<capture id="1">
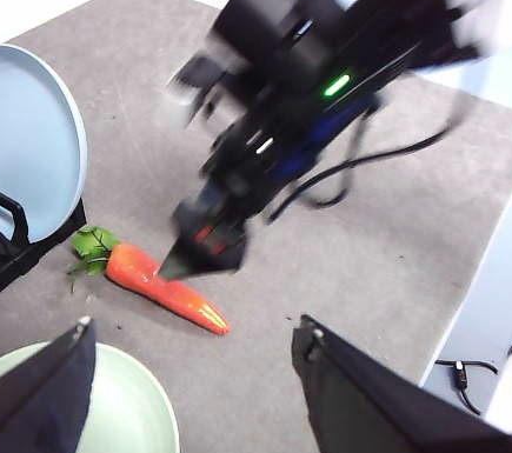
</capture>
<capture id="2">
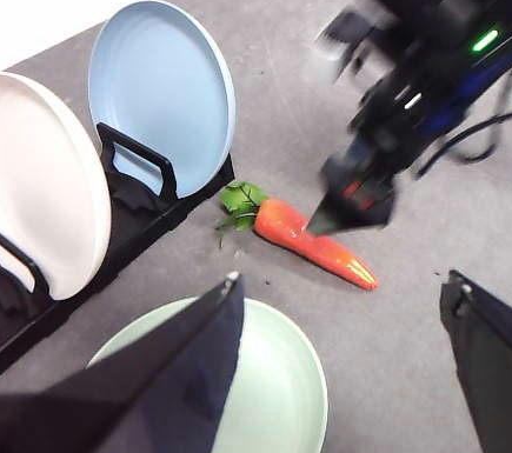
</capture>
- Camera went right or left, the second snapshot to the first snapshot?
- right
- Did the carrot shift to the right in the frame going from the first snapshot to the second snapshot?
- yes
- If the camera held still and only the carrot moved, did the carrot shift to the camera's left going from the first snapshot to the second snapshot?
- no
